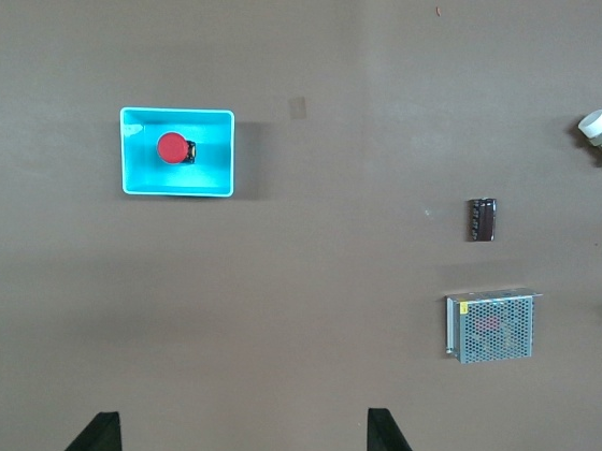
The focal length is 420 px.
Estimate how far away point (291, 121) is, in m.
0.593
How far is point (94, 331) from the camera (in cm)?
64.8
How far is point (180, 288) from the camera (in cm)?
63.7
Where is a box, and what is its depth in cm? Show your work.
Pixel: (215, 177)
Edge pixels: (122, 151), (234, 153)
Apparent size = √((234 - 122)² + (153 - 151)²) = 112 px
Real size ≈ 15.2 cm
Depth = focal length · real size / apparent size = 420 · 15.2 / 112 = 57.0 cm
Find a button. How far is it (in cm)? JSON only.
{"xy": [173, 147], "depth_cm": 52.2}
